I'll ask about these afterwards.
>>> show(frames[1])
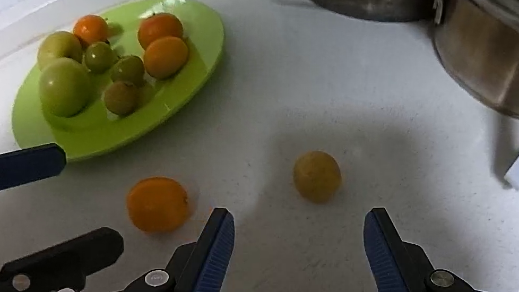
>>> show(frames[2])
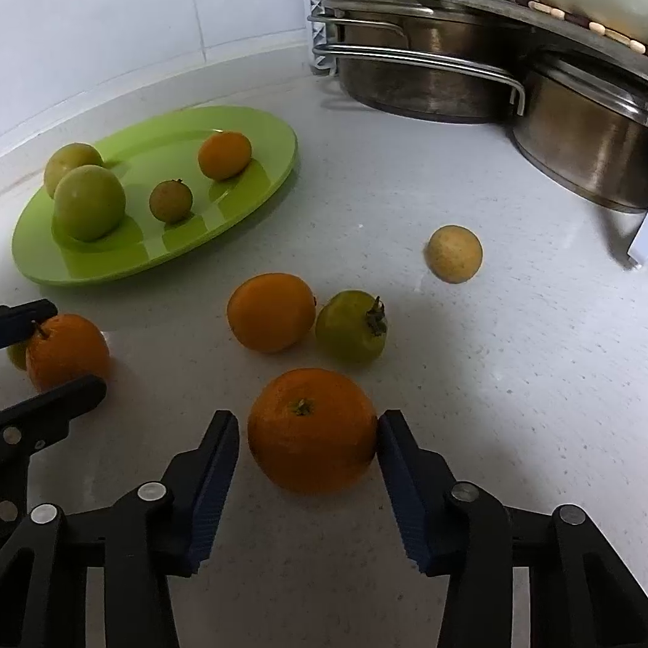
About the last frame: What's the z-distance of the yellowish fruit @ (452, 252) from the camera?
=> 16.3 centimetres.
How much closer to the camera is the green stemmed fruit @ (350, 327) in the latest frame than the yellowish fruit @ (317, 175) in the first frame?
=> 3.4 centimetres.
